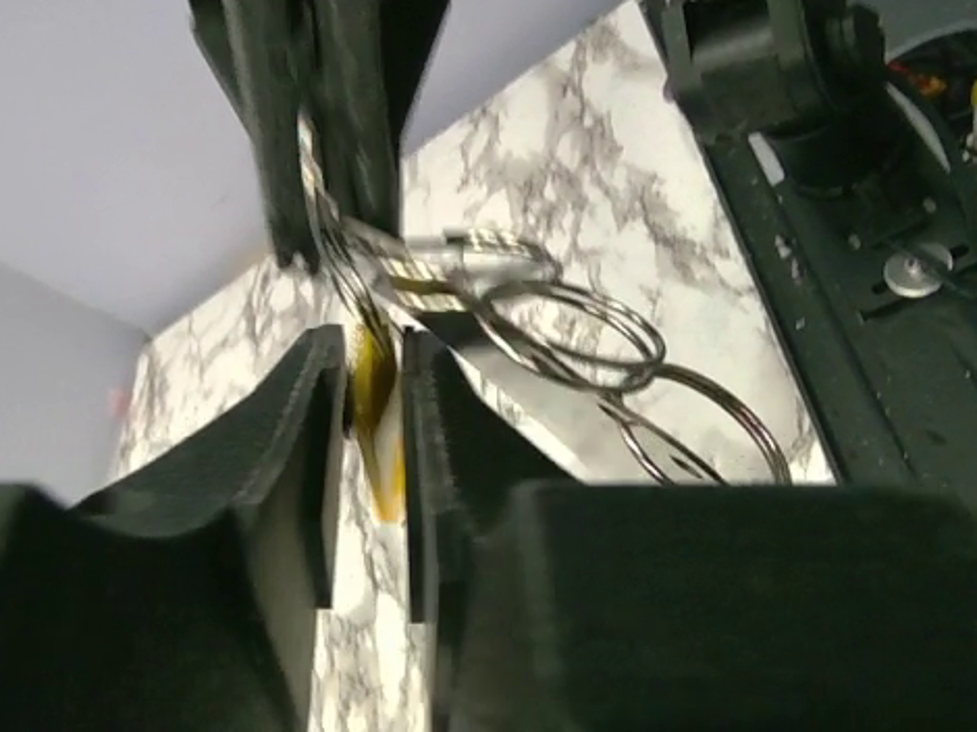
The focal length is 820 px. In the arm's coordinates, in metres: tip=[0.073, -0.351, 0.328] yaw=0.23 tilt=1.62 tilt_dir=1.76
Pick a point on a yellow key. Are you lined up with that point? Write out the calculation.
Yellow key: at (375, 402)
Going straight down, the gripper lands at: (935, 702)
Error right in the picture ≈ 0.012 m, ignoring height (the point only appears left of the landing spot because of the viewpoint)
Error up in the picture ≈ -0.022 m, ignoring height (the point only appears above the landing spot because of the viewpoint)
Picture right, in the arm's axes = (cos(yaw), sin(yaw)) = (cos(0.23), sin(0.23)) = (0.974, 0.228)
Picture up, in the arm's axes = (-sin(yaw), cos(yaw)) = (-0.228, 0.974)
Move = error right × picture right + error up × picture up = 0.012 × (0.974, 0.228) + (-0.022) × (-0.228, 0.974) = (0.017, -0.019) m
New position = tip + move = (0.073, -0.351) + (0.017, -0.019) = (0.090, -0.370) m
Length of the move = √(0.017² + (-0.019)²) = 0.025 m
Lined up (within 0.02 m)? 0.025 ≥ 0.02, so no
